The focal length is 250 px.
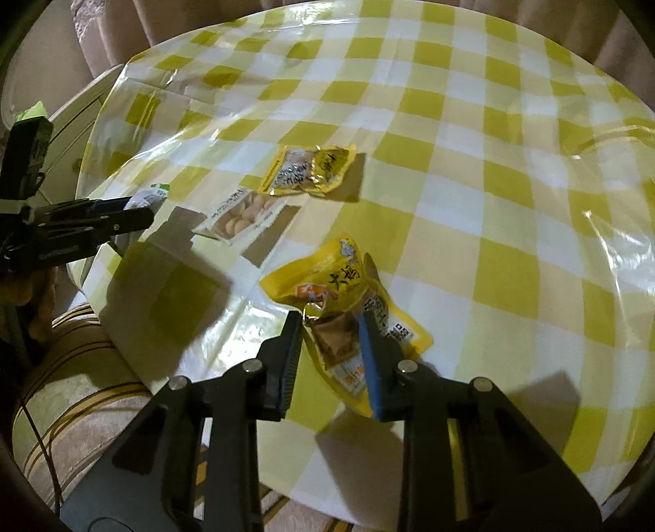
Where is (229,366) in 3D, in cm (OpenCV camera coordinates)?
(-6.6, 7.0, 14.4)

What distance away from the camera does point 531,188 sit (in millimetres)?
190

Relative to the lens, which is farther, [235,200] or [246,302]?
[235,200]

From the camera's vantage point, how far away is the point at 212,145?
0.285 meters

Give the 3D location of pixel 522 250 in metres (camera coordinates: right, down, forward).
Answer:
(0.152, -0.007, 0.159)

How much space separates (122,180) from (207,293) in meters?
0.317

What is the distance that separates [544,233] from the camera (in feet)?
0.536

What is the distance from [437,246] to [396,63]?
1.013 ft

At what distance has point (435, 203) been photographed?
0.628 feet

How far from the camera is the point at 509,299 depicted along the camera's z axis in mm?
142

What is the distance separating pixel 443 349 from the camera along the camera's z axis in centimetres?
13.3

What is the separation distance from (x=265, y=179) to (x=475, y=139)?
0.238 meters

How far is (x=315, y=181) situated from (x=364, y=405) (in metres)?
0.169

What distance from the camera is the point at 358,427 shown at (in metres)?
0.117

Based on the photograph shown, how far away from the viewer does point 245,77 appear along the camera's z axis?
33.1 centimetres

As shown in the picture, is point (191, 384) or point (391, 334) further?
point (391, 334)

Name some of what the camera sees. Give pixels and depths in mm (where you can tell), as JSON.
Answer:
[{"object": "big yellow pouch", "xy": [336, 286], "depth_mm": 124}, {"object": "small yellow pouch", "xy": [309, 170], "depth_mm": 209}, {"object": "clear-window sachet", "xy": [241, 215]}]

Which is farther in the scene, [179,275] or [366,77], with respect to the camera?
[366,77]
